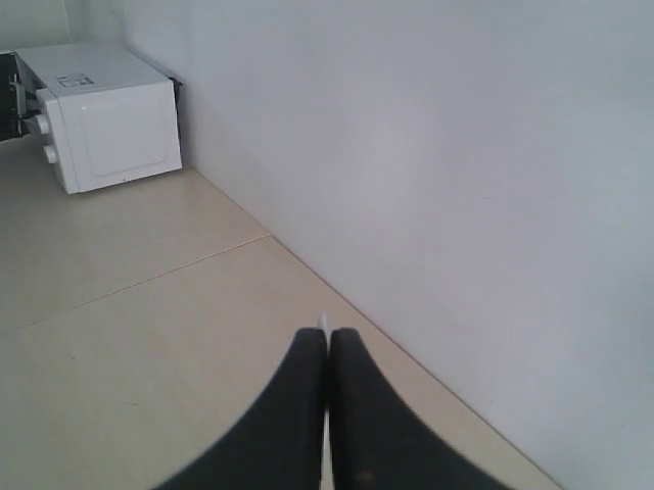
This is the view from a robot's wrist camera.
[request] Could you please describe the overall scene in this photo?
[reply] The view looks down over a mostly bare beige surface that meets a plain, pale wall running diagonally across the picture. A white, box-shaped appliance with knobs sits toward the upper left. Dark, pointed gripper fingers reach in from the bottom edge.
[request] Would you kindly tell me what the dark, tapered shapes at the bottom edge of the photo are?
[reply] Gripper fingers
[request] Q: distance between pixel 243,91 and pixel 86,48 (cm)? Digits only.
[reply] 69.2
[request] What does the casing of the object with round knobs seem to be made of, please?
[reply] Probably painted metal
